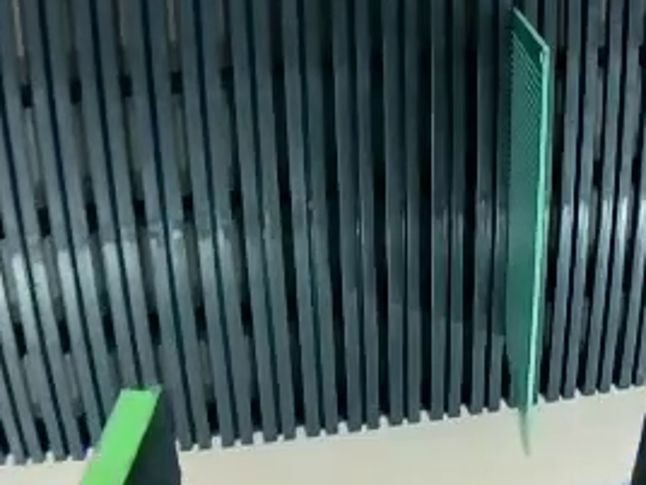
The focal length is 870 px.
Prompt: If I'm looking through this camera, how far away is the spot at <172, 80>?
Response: roughly 0.263 metres

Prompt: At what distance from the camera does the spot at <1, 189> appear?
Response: roughly 0.265 metres

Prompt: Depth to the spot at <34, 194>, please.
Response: roughly 0.269 metres

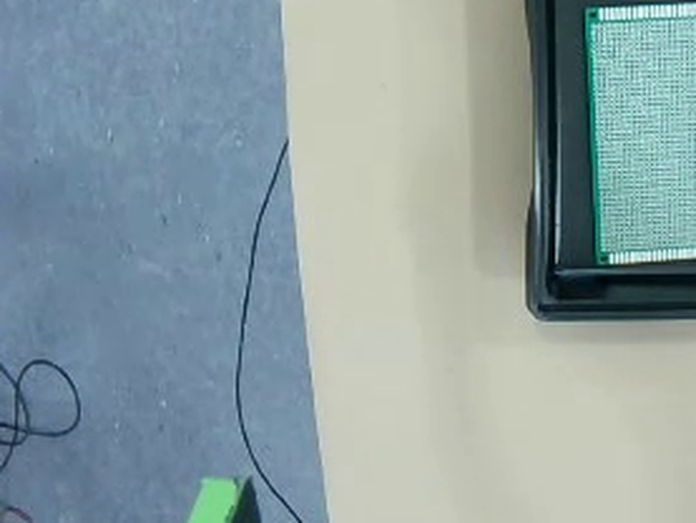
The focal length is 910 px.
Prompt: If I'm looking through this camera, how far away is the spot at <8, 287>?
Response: roughly 1.485 metres

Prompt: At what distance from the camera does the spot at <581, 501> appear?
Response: roughly 0.455 metres

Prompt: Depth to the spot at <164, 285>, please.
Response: roughly 1.420 metres

